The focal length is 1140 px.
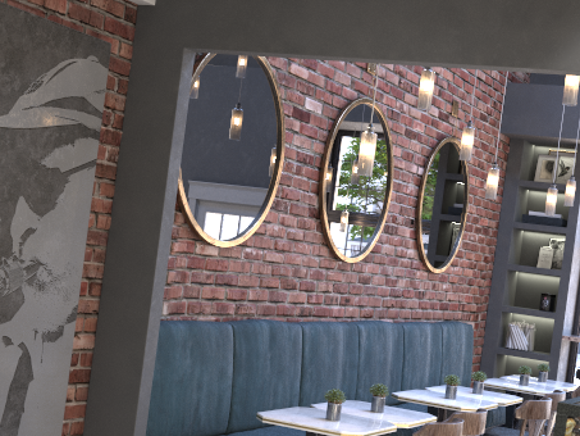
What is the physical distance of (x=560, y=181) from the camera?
1144 centimetres

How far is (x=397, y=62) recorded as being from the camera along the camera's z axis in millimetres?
5152

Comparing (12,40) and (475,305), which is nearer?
(12,40)

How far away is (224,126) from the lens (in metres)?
6.56

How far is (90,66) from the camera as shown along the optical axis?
544cm

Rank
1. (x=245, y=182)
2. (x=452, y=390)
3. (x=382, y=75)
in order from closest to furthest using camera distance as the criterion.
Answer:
1. (x=245, y=182)
2. (x=452, y=390)
3. (x=382, y=75)

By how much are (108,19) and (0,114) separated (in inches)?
34.9

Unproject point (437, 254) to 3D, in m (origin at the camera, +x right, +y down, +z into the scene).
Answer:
(1.28, 0.32, 9.80)

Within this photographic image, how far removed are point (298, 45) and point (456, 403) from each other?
294 centimetres

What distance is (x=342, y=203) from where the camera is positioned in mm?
8022

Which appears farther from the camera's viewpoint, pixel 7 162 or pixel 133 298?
pixel 133 298

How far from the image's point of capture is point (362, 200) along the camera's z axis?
833 centimetres

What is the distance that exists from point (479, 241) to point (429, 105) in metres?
4.64

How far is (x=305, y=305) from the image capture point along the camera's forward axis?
775cm

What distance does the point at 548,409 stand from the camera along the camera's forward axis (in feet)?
23.4

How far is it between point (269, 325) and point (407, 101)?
2.70 meters

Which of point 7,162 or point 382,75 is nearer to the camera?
point 7,162

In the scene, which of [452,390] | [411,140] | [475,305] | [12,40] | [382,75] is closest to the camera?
[12,40]

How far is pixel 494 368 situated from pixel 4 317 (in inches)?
277

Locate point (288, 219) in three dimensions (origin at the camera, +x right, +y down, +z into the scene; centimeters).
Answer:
(0, 1, 740)

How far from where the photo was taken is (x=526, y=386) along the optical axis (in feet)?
29.4

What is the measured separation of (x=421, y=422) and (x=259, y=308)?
4.69 ft

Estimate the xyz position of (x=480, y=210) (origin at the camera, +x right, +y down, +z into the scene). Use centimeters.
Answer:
(183, -7, 1078)
